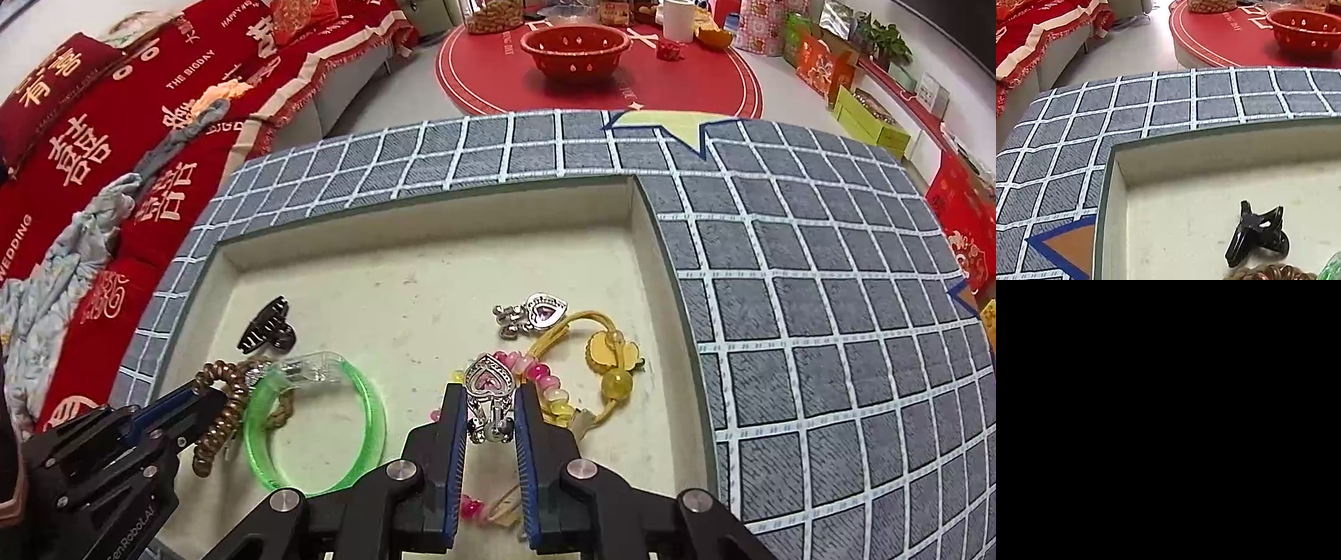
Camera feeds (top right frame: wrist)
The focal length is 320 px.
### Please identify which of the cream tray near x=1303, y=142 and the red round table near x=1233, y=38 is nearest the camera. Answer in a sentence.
Between the red round table near x=1233, y=38 and the cream tray near x=1303, y=142, the nearer to the camera turns out to be the cream tray.

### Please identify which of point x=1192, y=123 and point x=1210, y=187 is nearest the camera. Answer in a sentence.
Between point x=1210, y=187 and point x=1192, y=123, the nearer to the camera turns out to be point x=1210, y=187.

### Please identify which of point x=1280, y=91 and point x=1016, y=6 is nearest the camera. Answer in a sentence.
Between point x=1016, y=6 and point x=1280, y=91, the nearer to the camera turns out to be point x=1280, y=91.

